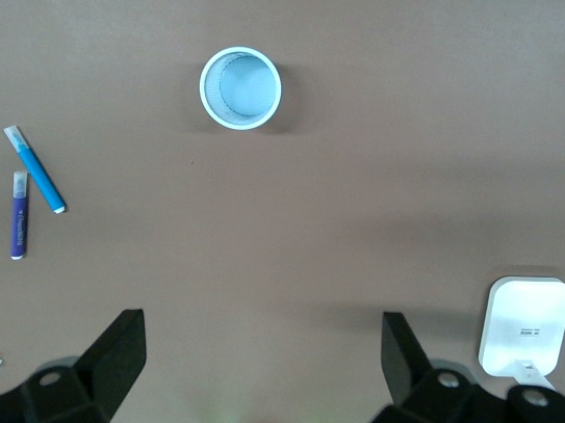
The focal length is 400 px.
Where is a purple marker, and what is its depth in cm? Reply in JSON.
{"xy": [20, 215], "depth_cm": 56.8}
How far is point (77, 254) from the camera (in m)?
0.59
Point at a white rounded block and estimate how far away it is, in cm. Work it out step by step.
Position in the image: (523, 326)
Edges: (484, 319), (563, 336)
Size in pixels = sqrt((563 - 484)**2 + (336 - 319)**2) = 81 px
Actual size ~ 12.6 cm
Depth = focal length * actual size / size in pixels = 400 * 12.6 / 81 = 62.2 cm
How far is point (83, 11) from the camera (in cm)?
51.3
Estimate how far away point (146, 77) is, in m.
0.53
